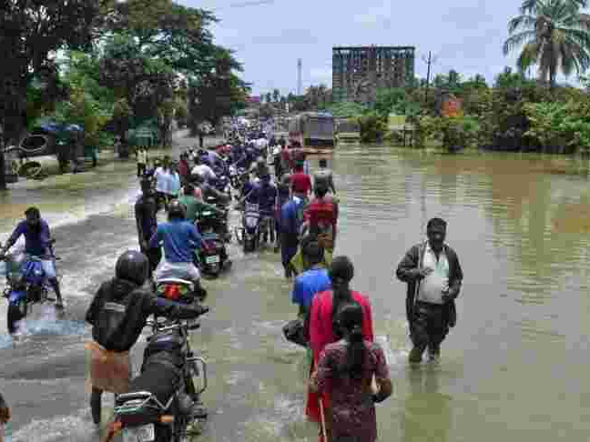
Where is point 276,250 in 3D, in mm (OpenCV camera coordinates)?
(-339, 537, 11903)

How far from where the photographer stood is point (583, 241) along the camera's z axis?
44.5 ft

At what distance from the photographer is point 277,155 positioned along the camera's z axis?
20808 millimetres

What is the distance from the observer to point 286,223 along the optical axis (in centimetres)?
890

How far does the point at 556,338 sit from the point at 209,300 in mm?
4321

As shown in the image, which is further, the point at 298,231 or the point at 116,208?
the point at 116,208

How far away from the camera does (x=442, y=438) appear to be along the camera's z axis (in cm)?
517

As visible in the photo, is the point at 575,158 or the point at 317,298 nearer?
the point at 317,298

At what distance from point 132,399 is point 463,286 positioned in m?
7.27

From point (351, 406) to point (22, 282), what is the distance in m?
5.08

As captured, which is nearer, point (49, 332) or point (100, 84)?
point (49, 332)

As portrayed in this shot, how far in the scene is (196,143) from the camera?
188 feet

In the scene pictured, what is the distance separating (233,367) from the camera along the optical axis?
6448mm

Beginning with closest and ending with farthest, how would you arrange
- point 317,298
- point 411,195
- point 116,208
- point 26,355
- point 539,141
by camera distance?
point 317,298
point 26,355
point 116,208
point 411,195
point 539,141

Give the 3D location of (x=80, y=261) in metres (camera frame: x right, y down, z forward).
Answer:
(-3.62, 0.68, 11.04)

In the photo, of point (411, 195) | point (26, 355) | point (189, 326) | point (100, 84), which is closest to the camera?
point (189, 326)

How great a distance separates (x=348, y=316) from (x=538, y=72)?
5215 cm

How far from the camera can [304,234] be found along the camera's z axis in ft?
28.7

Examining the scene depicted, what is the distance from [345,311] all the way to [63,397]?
3350 mm

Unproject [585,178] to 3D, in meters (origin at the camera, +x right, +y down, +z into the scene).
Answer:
(12.38, -1.80, 28.08)

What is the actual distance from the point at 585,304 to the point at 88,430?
684 cm

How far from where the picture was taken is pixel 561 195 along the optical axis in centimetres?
2140

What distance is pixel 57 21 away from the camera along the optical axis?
2195cm
